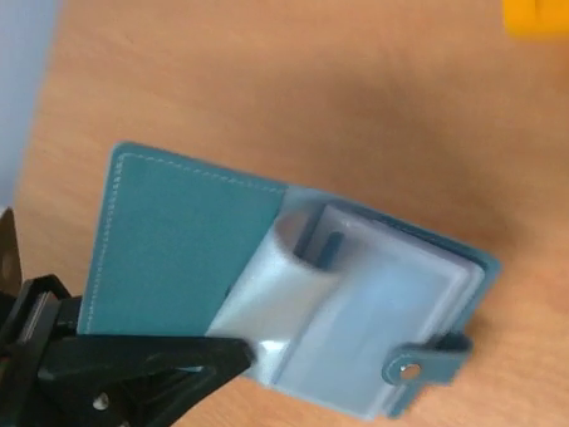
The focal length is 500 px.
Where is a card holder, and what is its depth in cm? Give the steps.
Position in the image: (352, 302)
Opposite edges: (98, 230), (470, 344)
Apparent size = sqrt((470 - 98)**2 + (344 - 230)**2) = 389 px
Actual size ~ 16.0 cm
Depth = focal length * actual size / apparent size = 500 * 16.0 / 389 = 20.6 cm
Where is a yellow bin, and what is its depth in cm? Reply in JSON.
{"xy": [534, 9], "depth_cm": 20.5}
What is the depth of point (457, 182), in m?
0.258
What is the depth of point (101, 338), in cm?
19.7
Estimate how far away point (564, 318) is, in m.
0.224
